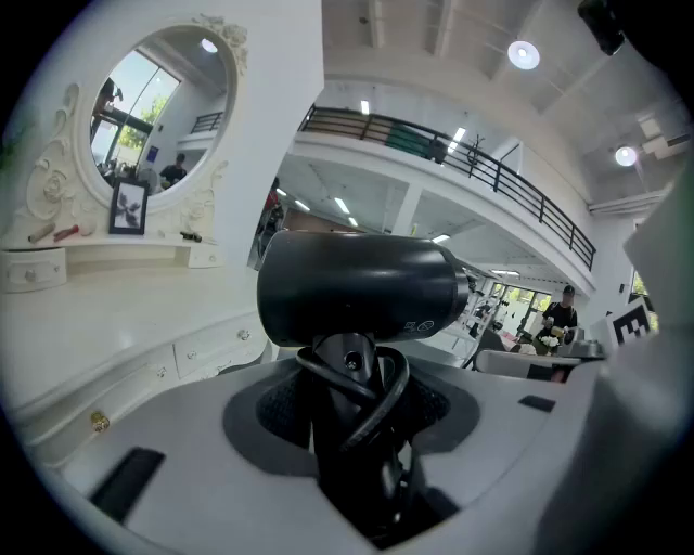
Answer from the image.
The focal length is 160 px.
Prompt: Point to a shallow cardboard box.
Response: Not in this picture.

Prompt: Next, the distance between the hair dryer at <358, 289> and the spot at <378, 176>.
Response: Approx. 3.00 m.

